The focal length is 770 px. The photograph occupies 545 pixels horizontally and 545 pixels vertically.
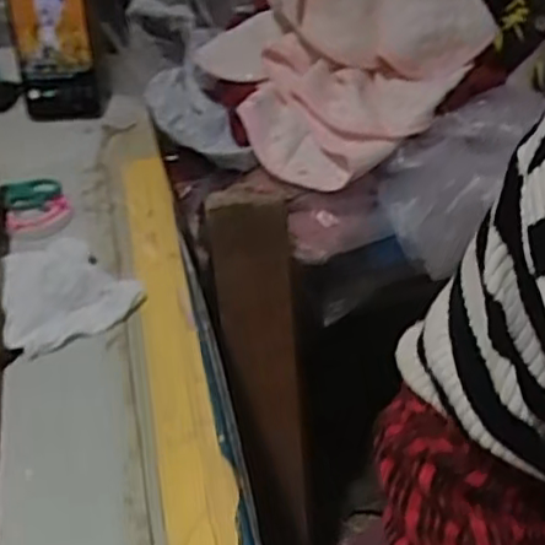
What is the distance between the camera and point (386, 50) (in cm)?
90.3

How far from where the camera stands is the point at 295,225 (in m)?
0.815

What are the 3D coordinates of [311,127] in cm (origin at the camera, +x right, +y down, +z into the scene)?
(4.2, -15.5, 83.5)

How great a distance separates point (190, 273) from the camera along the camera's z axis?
65.3cm

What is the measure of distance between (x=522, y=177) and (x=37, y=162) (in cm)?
67.7

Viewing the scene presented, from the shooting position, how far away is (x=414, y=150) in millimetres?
847

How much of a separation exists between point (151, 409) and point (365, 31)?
0.549 meters

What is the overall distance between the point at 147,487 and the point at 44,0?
1.899ft

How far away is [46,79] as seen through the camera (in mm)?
856

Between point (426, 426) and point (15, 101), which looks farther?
point (15, 101)

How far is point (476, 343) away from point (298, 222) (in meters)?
0.517

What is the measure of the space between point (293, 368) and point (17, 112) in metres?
0.412

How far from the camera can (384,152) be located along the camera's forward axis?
0.831m

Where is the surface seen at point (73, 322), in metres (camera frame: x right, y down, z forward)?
(-0.151, 0.038, 0.593)

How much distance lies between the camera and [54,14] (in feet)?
2.785

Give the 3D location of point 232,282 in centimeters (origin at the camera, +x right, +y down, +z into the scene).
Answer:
(-4.0, 1.1, 77.6)

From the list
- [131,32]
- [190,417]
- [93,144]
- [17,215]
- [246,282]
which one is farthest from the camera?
[131,32]

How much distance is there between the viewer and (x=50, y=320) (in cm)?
59.0

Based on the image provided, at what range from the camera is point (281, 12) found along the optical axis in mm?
933

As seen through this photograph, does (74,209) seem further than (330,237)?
No

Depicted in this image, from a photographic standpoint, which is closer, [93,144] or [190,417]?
[190,417]

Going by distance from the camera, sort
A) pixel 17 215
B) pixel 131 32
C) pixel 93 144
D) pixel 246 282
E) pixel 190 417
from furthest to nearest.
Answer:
pixel 131 32 → pixel 93 144 → pixel 246 282 → pixel 17 215 → pixel 190 417

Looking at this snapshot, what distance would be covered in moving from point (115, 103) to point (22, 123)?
0.102 meters
